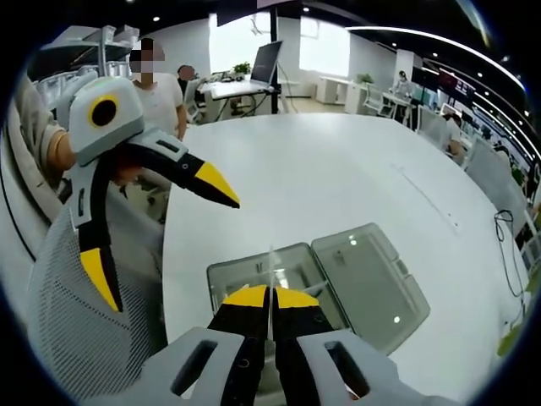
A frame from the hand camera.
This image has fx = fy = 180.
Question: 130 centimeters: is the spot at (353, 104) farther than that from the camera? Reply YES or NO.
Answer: YES

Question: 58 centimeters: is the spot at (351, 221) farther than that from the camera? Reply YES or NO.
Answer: NO

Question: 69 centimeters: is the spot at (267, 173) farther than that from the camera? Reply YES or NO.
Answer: NO

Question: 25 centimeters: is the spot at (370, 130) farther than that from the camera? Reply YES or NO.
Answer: YES

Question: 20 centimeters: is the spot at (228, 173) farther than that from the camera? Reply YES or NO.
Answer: YES

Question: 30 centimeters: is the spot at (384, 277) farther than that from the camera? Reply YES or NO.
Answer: NO

